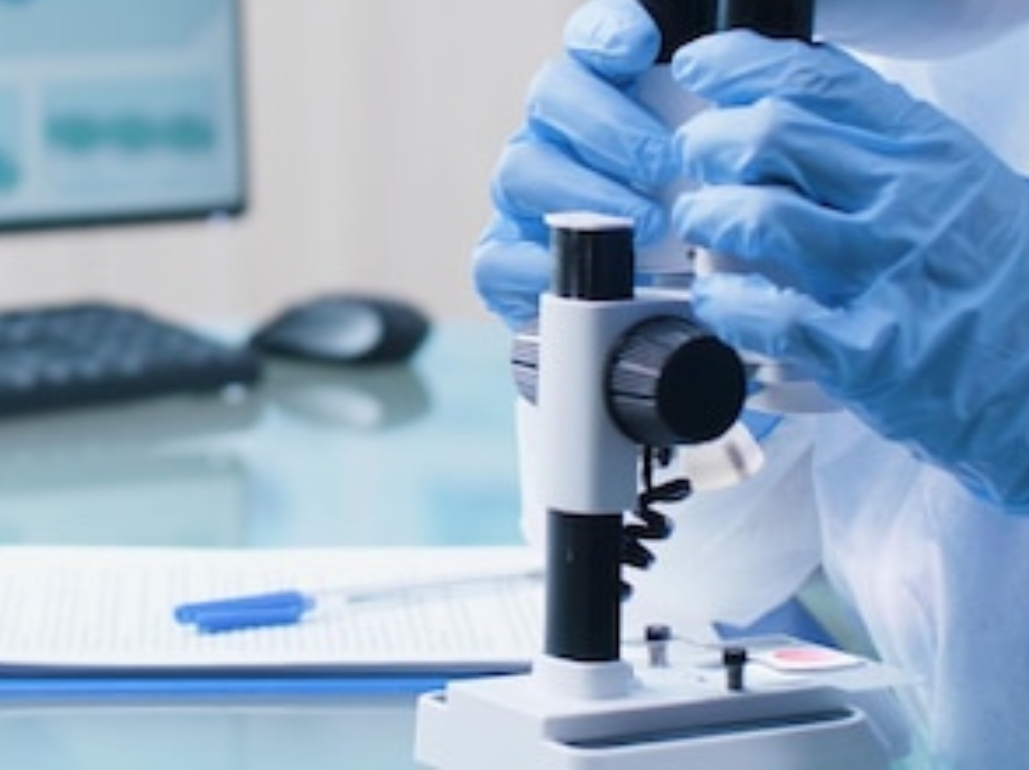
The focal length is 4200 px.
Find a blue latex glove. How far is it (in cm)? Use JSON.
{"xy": [929, 292], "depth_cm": 140.8}
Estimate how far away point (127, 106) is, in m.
2.154
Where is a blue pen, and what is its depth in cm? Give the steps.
Position in the image: (323, 600)
Edge pixels: (173, 617), (544, 572)
Apparent size = √((544 − 173)² + (617 − 572)²) = 374 px
True size ≈ 14.0 cm
Depth = focal length × true size / apparent size = 4200 × 14.0 / 374 = 157.2 cm
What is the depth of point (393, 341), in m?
2.138
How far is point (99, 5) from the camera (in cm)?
214.6
